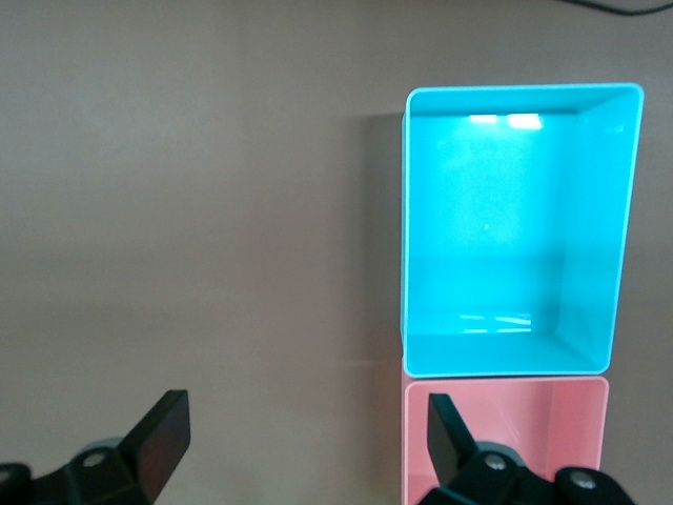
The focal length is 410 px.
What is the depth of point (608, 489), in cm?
9.3
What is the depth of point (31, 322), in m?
0.574
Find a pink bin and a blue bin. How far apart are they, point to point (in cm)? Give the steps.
Pink bin: pixel (550, 418), depth ≈ 58.8 cm
Blue bin: pixel (517, 174), depth ≈ 52.5 cm
Offset in the image plane ≈ 35.1 cm
Depth offset = 58.8 − 52.5 = 6.3 cm
Straight-line distance = √(offset in the image plane² + depth offset²) = √(35.1² + 6.3²) = 35.7 cm
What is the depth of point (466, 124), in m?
0.514
